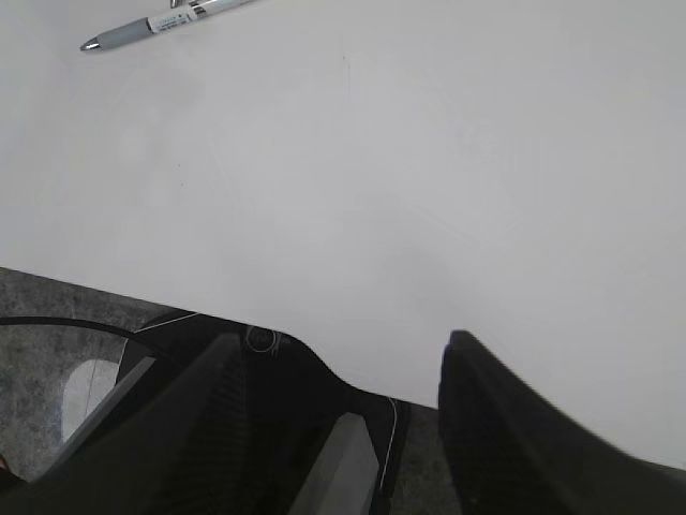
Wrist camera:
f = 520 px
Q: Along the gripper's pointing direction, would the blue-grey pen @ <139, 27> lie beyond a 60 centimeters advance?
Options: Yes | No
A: No
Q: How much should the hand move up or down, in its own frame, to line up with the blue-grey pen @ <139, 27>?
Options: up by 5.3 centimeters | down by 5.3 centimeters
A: up by 5.3 centimeters
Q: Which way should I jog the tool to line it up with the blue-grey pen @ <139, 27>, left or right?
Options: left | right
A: left
